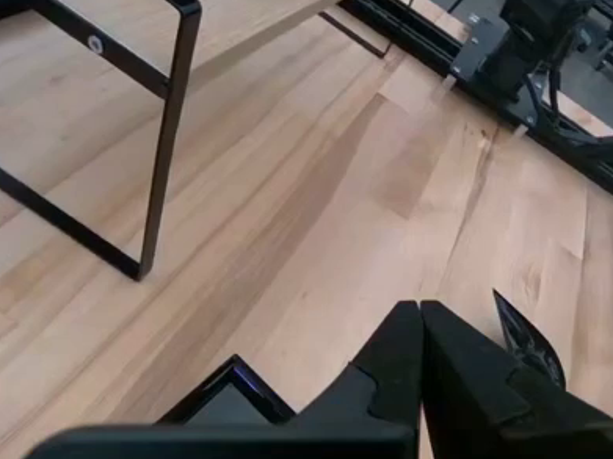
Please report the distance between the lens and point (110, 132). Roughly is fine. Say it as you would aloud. Three hundred seventy-nine millimetres.
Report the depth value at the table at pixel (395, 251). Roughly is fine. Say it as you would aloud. Four hundred eight millimetres.
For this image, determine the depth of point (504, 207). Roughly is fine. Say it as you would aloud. Four hundred ninety-nine millimetres.
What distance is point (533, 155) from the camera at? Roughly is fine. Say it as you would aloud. Five hundred eighty-nine millimetres.
